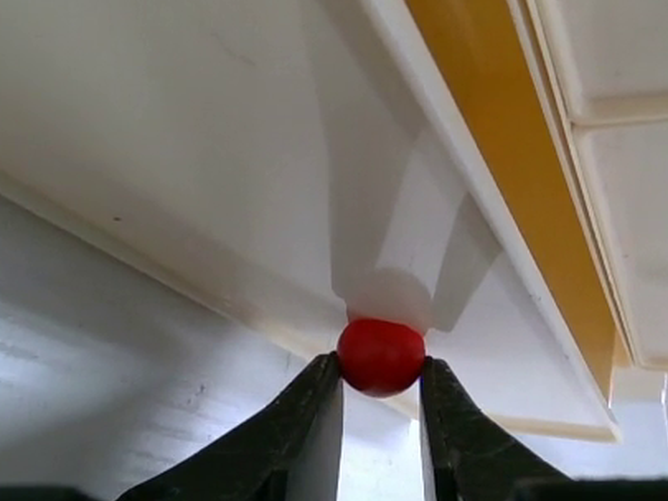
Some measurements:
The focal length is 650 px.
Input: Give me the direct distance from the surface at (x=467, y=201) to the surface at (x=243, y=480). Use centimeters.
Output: 4.3 cm.
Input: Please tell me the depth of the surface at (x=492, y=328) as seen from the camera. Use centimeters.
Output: 12.3 cm.
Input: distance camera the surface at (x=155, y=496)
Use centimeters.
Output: 7.2 cm.
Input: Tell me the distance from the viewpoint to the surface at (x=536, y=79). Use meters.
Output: 0.090 m.
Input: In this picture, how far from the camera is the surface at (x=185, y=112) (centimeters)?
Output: 7.3 cm.
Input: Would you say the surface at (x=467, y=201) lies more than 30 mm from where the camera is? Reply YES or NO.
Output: YES.
